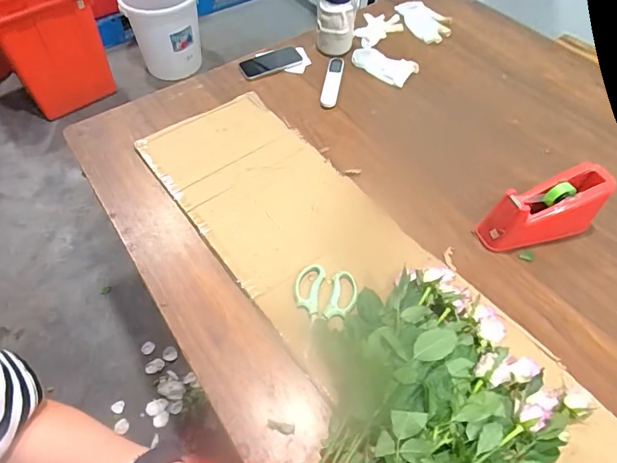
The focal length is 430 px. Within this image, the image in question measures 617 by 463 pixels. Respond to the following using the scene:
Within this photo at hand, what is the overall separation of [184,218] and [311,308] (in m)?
0.308

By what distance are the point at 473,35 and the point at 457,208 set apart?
831mm

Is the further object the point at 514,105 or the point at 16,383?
the point at 514,105

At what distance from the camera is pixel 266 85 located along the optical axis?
3.659 ft

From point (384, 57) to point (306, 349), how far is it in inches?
37.60

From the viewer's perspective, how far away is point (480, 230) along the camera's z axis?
2.764ft

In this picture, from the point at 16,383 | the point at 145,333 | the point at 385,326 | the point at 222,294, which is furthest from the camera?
the point at 145,333

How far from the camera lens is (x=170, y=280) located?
71.6cm

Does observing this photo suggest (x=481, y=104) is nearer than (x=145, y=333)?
Yes

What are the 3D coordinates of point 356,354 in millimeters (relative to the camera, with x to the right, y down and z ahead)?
(69, 181, 626)

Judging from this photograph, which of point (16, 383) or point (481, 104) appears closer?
point (16, 383)

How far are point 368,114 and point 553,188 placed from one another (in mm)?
443

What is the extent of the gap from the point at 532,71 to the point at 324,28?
0.600 metres

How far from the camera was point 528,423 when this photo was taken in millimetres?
571

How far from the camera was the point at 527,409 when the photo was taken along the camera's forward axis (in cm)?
58.0

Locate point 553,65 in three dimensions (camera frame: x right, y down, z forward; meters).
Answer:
(0.699, -0.477, 1.318)

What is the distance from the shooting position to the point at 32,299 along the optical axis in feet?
4.924

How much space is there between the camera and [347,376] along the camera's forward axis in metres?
0.614

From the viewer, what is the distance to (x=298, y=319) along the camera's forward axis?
0.680 metres

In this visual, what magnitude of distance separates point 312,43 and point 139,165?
69.8 centimetres

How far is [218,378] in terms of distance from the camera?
0.622m

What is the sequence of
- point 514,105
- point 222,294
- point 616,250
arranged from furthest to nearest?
point 514,105
point 616,250
point 222,294

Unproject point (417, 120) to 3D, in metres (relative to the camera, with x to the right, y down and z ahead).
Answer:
(0.260, -0.267, 1.072)
